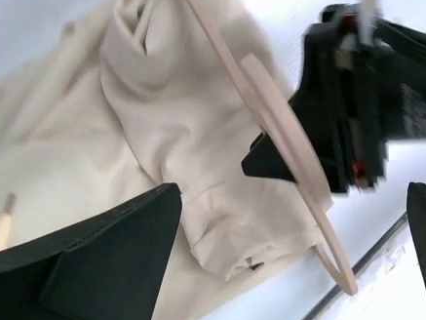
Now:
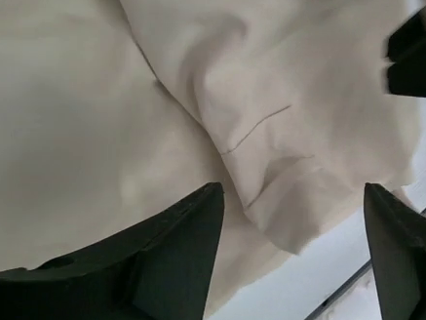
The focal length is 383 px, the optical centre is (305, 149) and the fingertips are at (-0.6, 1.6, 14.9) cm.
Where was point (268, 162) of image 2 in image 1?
[210, 218]
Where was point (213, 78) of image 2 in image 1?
[171, 162]
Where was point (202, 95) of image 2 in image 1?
[164, 172]
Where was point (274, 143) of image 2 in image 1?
[214, 205]
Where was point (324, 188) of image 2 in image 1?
[245, 235]
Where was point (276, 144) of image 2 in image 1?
[215, 206]
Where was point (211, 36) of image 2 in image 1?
[171, 138]
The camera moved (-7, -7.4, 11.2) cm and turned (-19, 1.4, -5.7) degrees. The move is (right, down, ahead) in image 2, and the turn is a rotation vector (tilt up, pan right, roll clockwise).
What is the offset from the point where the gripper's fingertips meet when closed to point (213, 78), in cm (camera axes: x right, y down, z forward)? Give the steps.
In image 1: (171, 162)
Lens distortion: small
Corrected for the turn = (171, 162) rotated by (19, -1.4, 5.7) degrees = (159, 16)
Disparity in y = 16 - 78 = -62 px
Pixels from centre = 16 - 149 = -133 px
Depth = (focal length * move down - pixels from centre * move ahead) / disparity = (383 * (-7.4) - (-133) * 11.2) / (-62) = (-2834.2 - (-1489.6)) / (-62) = -1344.6 / (-62) = 21.7 cm
Right of the camera = (x - centre x) * depth / focal length = (213 - 305) * 21.7 / 383 = -5.2 cm
Down from the camera = (y - centre y) * depth / focal length = (78 - 149) * 21.7 / 383 = -4.0 cm
From the fingertips = (right, down, depth) - fingertips = (-5.2, -4.0, 21.7) - (-0.6, 1.6, 14.9) = (-4.6, -5.6, 6.8) cm
Between the fingers? no
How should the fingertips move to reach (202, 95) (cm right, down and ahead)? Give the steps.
In image 1: (164, 172)
Lens distortion: small
Corrected for the turn = (164, 172) rotated by (19, -1.4, 5.7) degrees = (152, 26)
Disparity in y = 26 - 95 = -69 px
Pixels from centre = 26 - 149 = -123 px
Depth = (focal length * move down - pixels from centre * move ahead) / disparity = (383 * (-7.4) - (-123) * 11.2) / (-69) = (-2834.2 - (-1377.6)) / (-69) = -1456.6 / (-69) = 21.1 cm
Right of the camera = (x - centre x) * depth / focal length = (202 - 305) * 21.1 / 383 = -5.7 cm
Down from the camera = (y - centre y) * depth / focal length = (95 - 149) * 21.1 / 383 = -3.0 cm
From the fingertips = (right, down, depth) - fingertips = (-5.7, -3.0, 21.1) - (-0.6, 1.6, 14.9) = (-5.1, -4.6, 6.2) cm
Between the fingers? no
